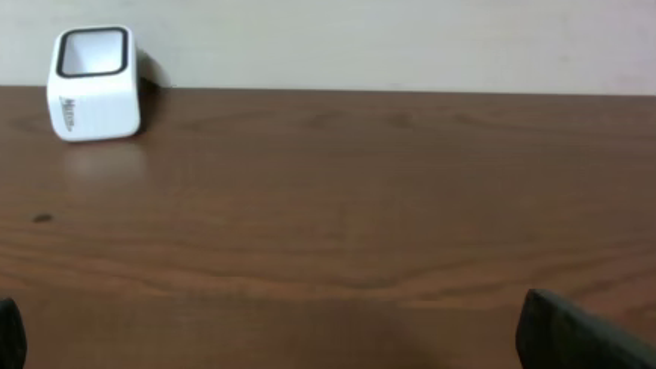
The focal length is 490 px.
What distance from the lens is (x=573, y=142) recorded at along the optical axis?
0.52m

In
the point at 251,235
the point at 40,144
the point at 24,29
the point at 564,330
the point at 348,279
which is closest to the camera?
the point at 564,330

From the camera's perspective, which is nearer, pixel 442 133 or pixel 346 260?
pixel 346 260

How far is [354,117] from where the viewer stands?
55.2 centimetres

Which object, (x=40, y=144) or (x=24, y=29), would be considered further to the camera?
(x=24, y=29)

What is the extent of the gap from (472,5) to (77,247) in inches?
18.75

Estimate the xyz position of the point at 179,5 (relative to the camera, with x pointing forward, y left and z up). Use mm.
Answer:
(546, 174, 209)

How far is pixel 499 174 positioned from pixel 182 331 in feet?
1.02

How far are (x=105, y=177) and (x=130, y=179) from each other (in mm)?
25

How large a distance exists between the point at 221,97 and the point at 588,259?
0.41 meters

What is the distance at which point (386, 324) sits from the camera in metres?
0.31

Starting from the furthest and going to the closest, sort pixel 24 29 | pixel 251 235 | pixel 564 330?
pixel 24 29, pixel 251 235, pixel 564 330

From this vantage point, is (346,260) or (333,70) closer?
(346,260)

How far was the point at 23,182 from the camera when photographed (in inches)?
16.25

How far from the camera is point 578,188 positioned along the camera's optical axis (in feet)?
1.49

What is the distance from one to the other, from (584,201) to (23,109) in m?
0.58

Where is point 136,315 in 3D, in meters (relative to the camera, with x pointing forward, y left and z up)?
(0.301, 0.121, -0.083)

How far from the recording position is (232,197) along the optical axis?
41.2 centimetres

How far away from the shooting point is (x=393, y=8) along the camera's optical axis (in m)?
0.56

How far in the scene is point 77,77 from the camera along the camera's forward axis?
0.45 m

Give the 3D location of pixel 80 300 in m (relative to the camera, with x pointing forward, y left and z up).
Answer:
(0.307, 0.162, -0.076)

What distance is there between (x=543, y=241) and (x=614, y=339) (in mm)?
334

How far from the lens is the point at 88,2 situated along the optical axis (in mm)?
540
